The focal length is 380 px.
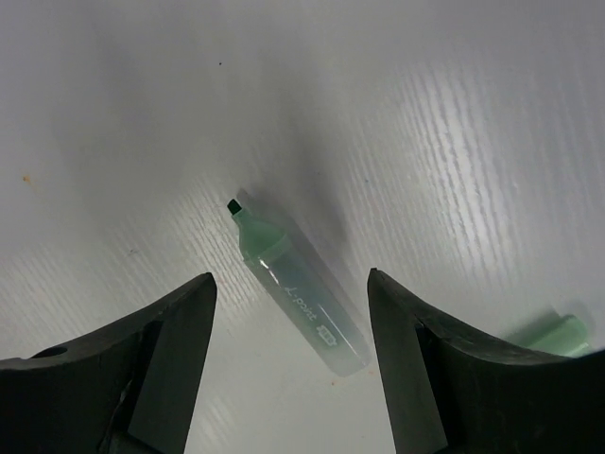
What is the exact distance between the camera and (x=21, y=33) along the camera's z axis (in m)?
0.153

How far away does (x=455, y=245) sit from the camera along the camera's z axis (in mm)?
174

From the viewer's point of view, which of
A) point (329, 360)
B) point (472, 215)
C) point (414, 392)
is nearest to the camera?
point (414, 392)

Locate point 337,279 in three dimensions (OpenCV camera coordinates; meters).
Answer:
(0.016, 0.025, 0.185)

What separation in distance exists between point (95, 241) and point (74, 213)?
0.017m

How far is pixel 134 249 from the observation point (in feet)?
0.610

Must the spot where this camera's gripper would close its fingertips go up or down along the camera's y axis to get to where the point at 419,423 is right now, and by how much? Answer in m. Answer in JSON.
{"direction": "down", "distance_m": 0.025}

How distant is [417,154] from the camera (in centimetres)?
16.1

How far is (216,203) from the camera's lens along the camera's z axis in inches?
6.88

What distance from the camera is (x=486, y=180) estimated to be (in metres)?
0.162

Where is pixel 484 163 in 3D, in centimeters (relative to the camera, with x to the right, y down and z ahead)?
(7.8, -2.9, 16.0)

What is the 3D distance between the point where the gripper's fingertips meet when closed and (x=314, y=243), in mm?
34

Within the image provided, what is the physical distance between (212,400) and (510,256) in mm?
181

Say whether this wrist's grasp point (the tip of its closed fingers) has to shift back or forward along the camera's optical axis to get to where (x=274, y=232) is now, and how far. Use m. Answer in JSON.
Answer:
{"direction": "forward", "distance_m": 0.025}

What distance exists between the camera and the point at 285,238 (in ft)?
0.579

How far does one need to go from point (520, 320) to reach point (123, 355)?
184mm

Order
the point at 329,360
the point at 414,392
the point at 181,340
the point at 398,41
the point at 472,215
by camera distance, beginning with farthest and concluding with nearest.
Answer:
the point at 329,360
the point at 472,215
the point at 398,41
the point at 181,340
the point at 414,392

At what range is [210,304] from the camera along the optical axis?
0.140 metres

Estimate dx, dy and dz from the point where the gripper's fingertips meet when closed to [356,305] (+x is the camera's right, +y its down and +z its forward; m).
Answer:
(0.032, 0.019, 0.040)

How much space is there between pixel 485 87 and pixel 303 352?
153mm

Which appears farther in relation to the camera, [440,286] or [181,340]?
[440,286]

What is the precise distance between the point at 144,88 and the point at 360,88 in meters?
0.092

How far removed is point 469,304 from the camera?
0.185 m

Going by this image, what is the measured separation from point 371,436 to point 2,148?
0.247 m

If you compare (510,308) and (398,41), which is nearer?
(398,41)

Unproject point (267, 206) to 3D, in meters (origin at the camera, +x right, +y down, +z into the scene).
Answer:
(-0.017, -0.011, 0.174)
